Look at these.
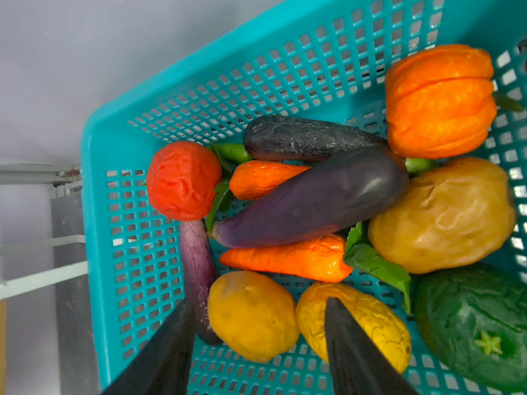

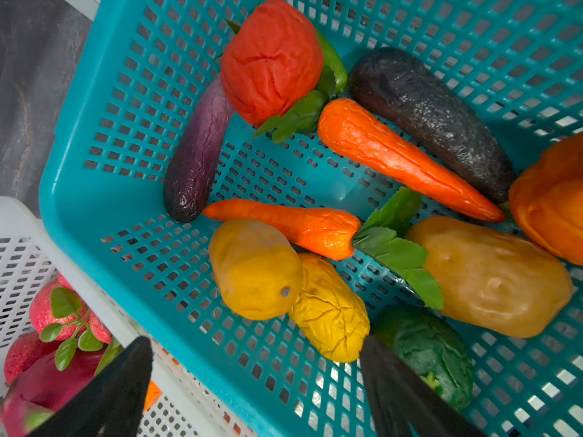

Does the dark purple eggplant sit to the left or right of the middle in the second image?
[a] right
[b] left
[b] left

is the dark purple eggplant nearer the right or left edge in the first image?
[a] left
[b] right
[b] right

